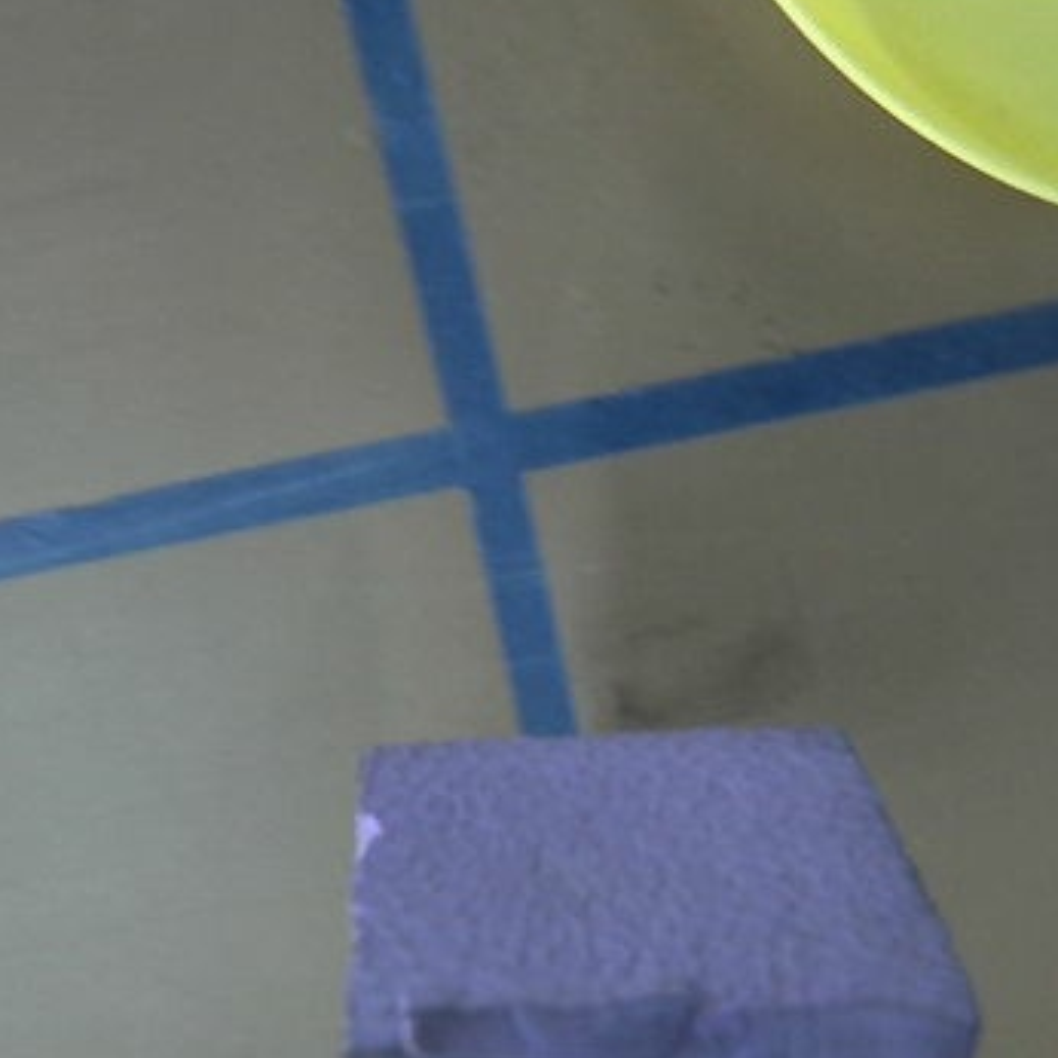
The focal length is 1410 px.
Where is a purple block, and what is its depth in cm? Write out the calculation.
Location: (665, 1004)
Edge pixels: (350, 1032), (973, 1032)
Size in pixels = 973 - 350 = 623 px
Real size ≈ 5.3 cm
Depth = focal length × real size / size in pixels = 1410 × 5.3 / 623 = 12.0 cm
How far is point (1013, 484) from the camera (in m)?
0.23
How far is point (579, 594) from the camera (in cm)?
23.9
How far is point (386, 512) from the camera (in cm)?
23.5
